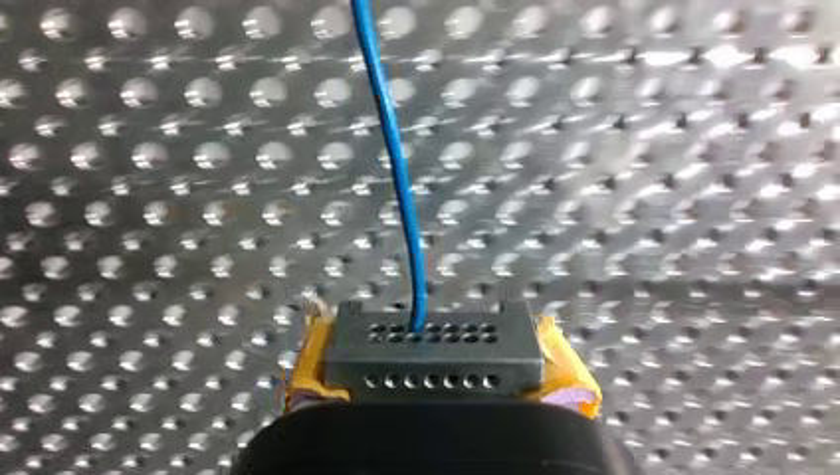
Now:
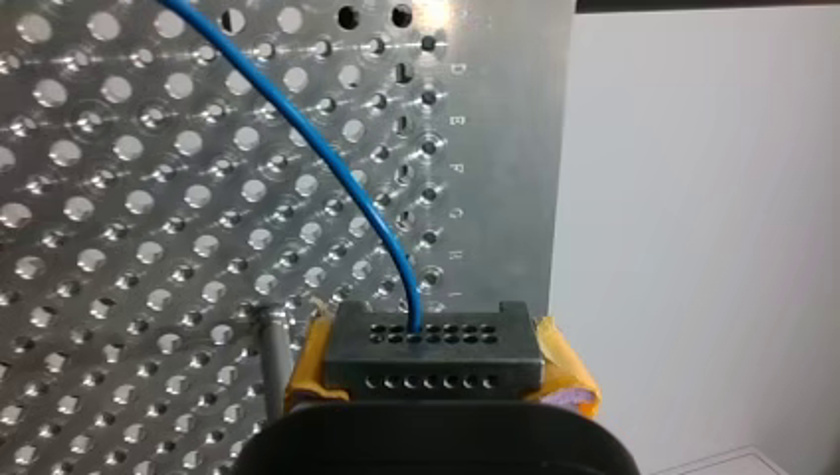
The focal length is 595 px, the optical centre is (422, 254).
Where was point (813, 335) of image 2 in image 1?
out of view
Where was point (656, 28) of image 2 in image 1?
out of view
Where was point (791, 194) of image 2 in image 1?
out of view
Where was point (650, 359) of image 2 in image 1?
out of view
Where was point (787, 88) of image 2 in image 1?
out of view
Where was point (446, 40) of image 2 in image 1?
out of view
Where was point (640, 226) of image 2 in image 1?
out of view
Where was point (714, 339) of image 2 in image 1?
out of view
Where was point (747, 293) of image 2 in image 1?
out of view
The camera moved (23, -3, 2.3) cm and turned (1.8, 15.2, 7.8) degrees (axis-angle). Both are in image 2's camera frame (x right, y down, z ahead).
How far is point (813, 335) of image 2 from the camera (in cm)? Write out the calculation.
Match in image 1: out of view, so can't triangulate
Depth ≈ 140.0 cm
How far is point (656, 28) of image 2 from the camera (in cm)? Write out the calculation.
Match in image 1: out of view, so can't triangulate
Depth ≈ 96.8 cm
